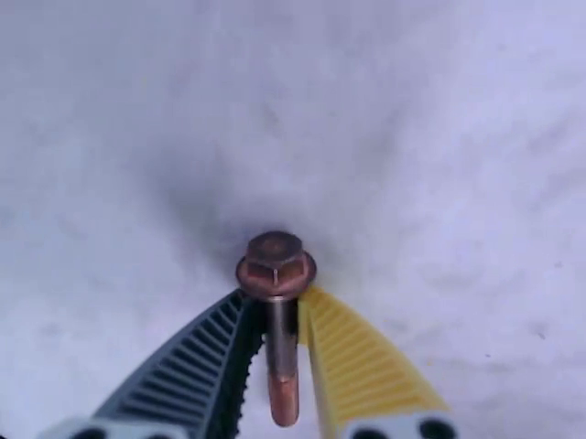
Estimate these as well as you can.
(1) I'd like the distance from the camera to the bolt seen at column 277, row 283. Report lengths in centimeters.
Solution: 10.2 centimeters
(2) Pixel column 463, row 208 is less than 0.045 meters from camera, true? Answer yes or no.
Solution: no
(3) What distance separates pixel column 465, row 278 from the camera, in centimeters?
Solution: 11.2 centimeters
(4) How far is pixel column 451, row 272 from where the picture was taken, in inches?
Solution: 4.4 inches
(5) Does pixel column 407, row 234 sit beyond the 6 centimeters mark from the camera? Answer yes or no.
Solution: yes
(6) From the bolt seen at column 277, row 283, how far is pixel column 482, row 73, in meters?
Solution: 0.066 meters
